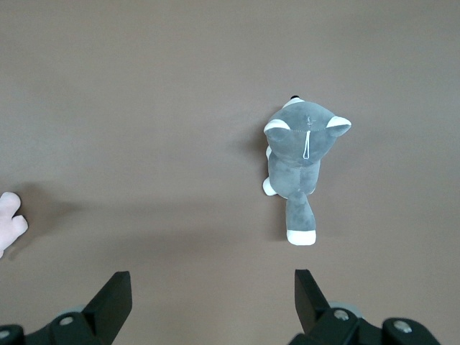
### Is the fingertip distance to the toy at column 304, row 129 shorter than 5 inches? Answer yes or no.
No.

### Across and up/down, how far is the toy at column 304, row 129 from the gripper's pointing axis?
Right 5.1 inches, up 3.8 inches.

